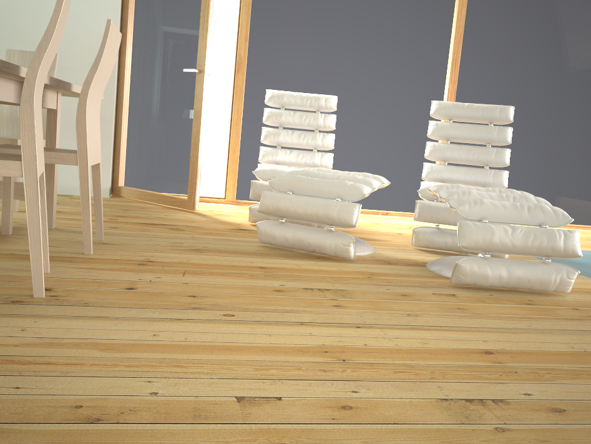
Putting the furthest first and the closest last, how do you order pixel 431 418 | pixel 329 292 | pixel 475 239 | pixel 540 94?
pixel 540 94 > pixel 475 239 > pixel 329 292 > pixel 431 418

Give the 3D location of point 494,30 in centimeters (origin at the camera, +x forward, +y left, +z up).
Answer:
(490, -178, 171)

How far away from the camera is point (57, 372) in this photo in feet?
4.23

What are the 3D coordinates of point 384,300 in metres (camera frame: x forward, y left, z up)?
(2.16, -0.35, -0.30)

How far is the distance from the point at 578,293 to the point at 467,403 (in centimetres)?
157

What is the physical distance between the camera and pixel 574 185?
5278 mm

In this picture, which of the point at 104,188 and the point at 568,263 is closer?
the point at 568,263

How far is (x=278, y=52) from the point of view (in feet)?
15.1

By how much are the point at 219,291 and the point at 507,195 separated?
1513mm

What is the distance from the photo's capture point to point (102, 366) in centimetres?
134

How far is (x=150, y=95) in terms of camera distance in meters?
4.20

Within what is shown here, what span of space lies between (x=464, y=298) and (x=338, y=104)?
281 cm

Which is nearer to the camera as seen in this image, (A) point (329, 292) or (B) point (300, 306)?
(B) point (300, 306)

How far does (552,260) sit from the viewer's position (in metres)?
3.41

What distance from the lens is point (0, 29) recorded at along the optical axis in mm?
4078

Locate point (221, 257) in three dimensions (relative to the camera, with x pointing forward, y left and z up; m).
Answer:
(2.64, 0.35, -0.17)

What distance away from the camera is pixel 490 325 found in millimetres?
1960

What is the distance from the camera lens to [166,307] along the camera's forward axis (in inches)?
71.9

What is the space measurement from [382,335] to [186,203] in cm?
258

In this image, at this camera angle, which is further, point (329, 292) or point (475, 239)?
point (475, 239)

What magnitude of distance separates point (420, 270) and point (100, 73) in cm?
177

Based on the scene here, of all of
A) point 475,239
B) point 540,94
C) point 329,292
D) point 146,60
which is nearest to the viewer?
point 329,292

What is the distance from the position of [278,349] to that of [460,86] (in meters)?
4.02
